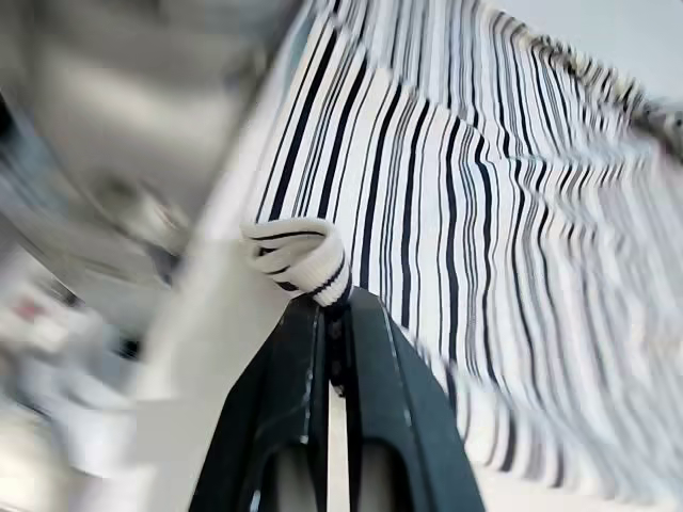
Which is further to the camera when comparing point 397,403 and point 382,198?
point 382,198

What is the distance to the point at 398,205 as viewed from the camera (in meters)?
0.177

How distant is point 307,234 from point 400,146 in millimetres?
129

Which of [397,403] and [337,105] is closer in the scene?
[397,403]

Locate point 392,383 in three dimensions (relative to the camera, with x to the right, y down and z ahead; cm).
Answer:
(1.0, 2.1, 6.2)

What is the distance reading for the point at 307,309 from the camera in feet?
0.252

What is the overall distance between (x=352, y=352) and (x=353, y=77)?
191 mm

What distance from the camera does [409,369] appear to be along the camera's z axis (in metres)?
0.065

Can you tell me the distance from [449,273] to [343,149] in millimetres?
88

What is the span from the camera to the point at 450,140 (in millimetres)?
217

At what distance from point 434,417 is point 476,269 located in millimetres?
139

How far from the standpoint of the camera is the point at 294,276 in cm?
8.1

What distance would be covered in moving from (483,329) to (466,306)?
0.047 ft

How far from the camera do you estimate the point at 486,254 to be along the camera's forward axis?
188mm

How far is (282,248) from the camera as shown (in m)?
0.098

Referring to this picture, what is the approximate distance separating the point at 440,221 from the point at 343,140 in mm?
71

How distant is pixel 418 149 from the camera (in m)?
0.201

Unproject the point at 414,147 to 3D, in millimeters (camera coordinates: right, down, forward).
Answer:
(46, -79, 201)

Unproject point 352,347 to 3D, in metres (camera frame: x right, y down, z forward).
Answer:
(0.003, 0.015, 0.069)

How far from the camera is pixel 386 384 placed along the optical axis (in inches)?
2.43
